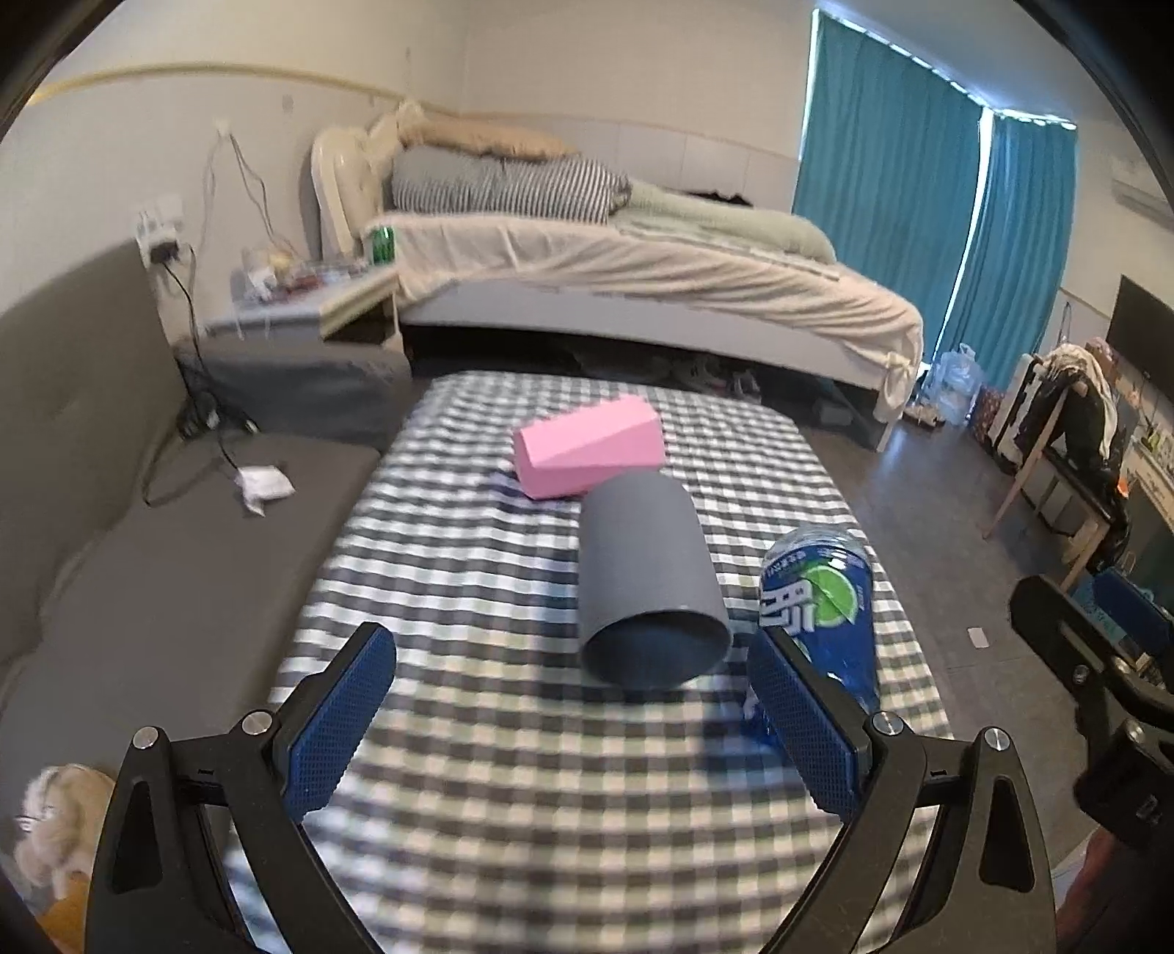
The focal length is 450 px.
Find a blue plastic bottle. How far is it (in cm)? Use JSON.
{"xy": [822, 610], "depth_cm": 18.0}
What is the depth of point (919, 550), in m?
1.07
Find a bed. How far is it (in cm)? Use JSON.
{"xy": [661, 272], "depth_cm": 120.4}
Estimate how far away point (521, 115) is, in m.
1.91
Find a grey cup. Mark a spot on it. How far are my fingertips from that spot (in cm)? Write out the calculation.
Where the fingertips would meet: pixel (569, 620), depth ≈ 13.1 cm
Grey cup: pixel (646, 580), depth ≈ 18.5 cm
Ahead = object depth − fingertip depth = 18.5 − 13.1 = 5.4 cm
Right of the fingertips ≈ 3.2 cm
Down from the fingertips ≈ -0.2 cm
Straight-line distance = √(ahead² + right² + down²) = √(5.4² + 3.2² + (-0.2)²) = 6.3 cm
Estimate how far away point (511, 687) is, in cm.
20.8
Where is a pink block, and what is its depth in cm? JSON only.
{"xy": [588, 445], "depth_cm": 29.5}
